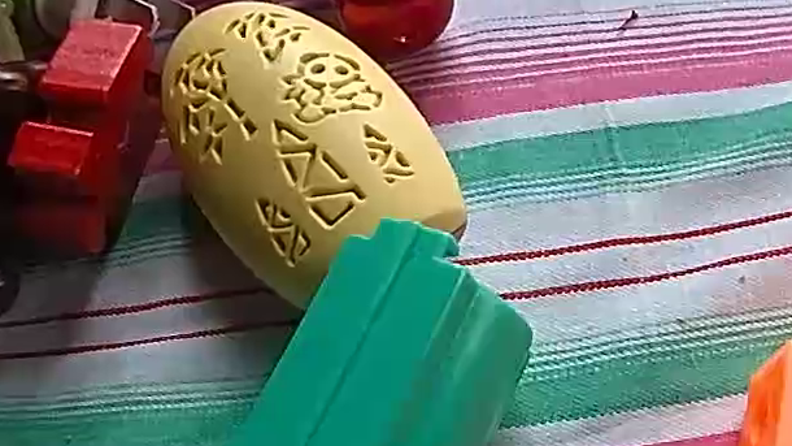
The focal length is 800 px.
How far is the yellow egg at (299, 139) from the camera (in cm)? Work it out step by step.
Physical size: about 4.3 cm
Endpoints: (185, 192), (402, 92)
Size in pixels = sqrt((402 - 185)^2 + (192 - 92)^2) = 239 px
Depth = focal length * physical size / size in pixels = 800 * 4.3 / 239 = 14.4 cm
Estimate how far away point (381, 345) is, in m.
0.108
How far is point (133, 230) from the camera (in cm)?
17.0
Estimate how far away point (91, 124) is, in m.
0.150
